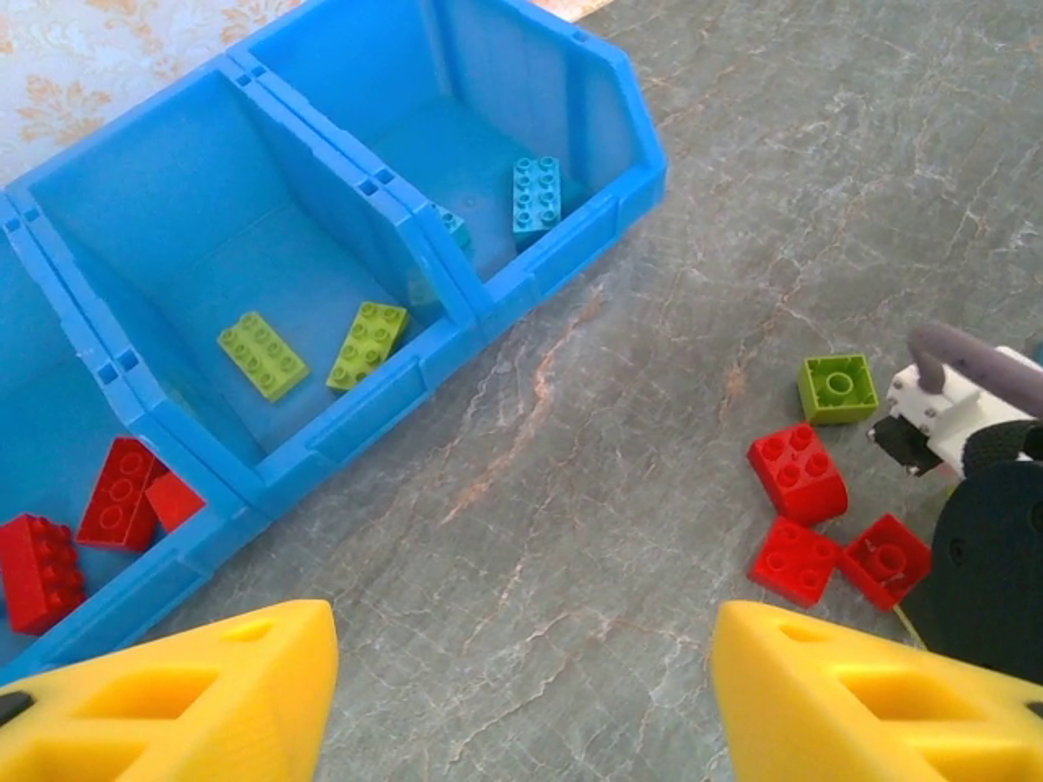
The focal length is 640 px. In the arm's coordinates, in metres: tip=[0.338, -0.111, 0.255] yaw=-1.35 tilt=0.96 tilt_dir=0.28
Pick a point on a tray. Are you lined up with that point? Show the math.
Tray: pixel (489, 310)
Spot straight below the gripper: (576, 709)
Error right in the picture ≈ -0.036 m
Error up in the picture ≈ 0.198 m
Picture right, in the arm's axes = (cos(yaw), sin(yaw)) = (cos(-1.35), sin(-1.35)) = (0.219, -0.976)
Picture up, in the arm's axes = (-sin(yaw), cos(yaw)) = (0.976, 0.219)
Move = error right × picture right + error up × picture up = -0.036 × (0.219, -0.976) + 0.198 × (0.976, 0.219) = (0.185, 0.078) m
New position = tip + move = (0.338, -0.111) + (0.185, 0.078) = (0.523, -0.033) m
Distance to move = √(0.185² + 0.078²) = 0.201 m
Lined up (within 0.02 m)? 0.201 ≥ 0.02, so no
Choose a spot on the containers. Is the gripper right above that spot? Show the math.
Containers: pixel (180, 212)
Spot straight below the gripper: (576, 709)
Error right in the picture ≈ -0.251 m
Error up in the picture ≈ 0.303 m
Picture right, in the arm's axes = (cos(yaw), sin(yaw)) = (cos(-1.35), sin(-1.35)) = (0.219, -0.976)
Picture up, in the arm's axes = (-sin(yaw), cos(yaw)) = (0.976, 0.219)
Move = error right × picture right + error up × picture up = -0.251 × (0.219, -0.976) + 0.303 × (0.976, 0.219) = (0.241, 0.311) m
New position = tip + move = (0.338, -0.111) + (0.241, 0.311) = (0.579, 0.200) m
Distance to move = √(0.241² + 0.311²) = 0.393 m
Lined up (within 0.02 m)? 0.393 ≥ 0.02, so no
